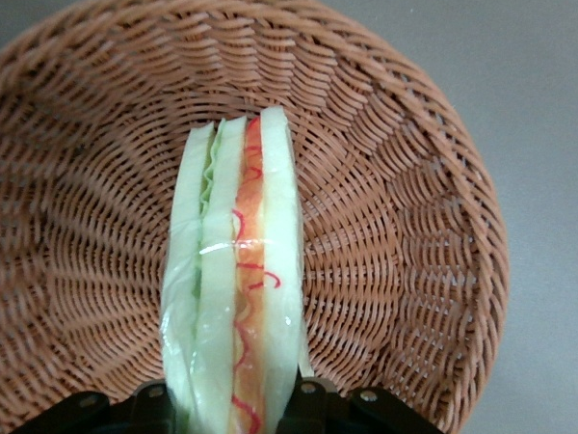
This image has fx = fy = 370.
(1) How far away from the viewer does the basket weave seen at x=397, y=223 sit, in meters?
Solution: 0.219 m
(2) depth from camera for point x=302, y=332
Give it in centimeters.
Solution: 13.2 cm
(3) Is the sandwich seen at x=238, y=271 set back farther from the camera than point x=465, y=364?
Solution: no
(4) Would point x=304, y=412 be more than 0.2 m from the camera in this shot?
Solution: no
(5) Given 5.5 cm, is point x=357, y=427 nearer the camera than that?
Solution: no
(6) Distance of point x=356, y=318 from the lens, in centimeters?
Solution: 22.6 cm
